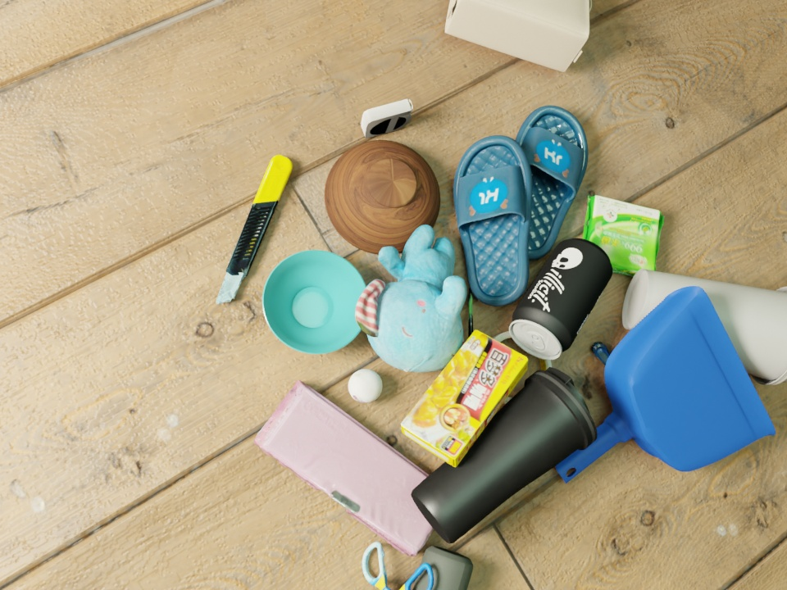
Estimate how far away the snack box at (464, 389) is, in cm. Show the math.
Edge pixels: (506, 344), (425, 449)
True size parallel to the image plane: about 15.0 cm
Apparent size = sqrt((506 - 425)^2 + (449 - 344)^2) = 133 px
Focal length: about 750 px
Distance from the camera = focal length * true size / apparent size = 750 * 15.0 / 133 = 84.6 cm
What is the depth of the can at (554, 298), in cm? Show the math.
Edge pixels: (592, 242), (526, 353)
True size parallel to the image plane: about 16.0 cm
Apparent size = sqrt((592 - 526)^2 + (353 - 242)^2) = 129 px
Distance from the camera = focal length * true size / apparent size = 750 * 16.0 / 129 = 93.0 cm
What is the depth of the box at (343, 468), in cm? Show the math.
Edge pixels: (273, 413), (432, 530)
True size parallel to the image plane: about 23.0 cm
Apparent size = sqrt((432 - 273)^2 + (530 - 413)^2) = 197 px
Distance from the camera = focal length * true size / apparent size = 750 * 23.0 / 197 = 87.6 cm
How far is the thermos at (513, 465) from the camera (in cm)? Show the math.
Edge pixels: (419, 511), (581, 395)
True size parallel to the image plane: about 22.8 cm
Apparent size = sqrt((581 - 419)^2 + (511 - 395)^2) = 199 px
Distance from the camera = focal length * true size / apparent size = 750 * 22.8 / 199 = 85.9 cm
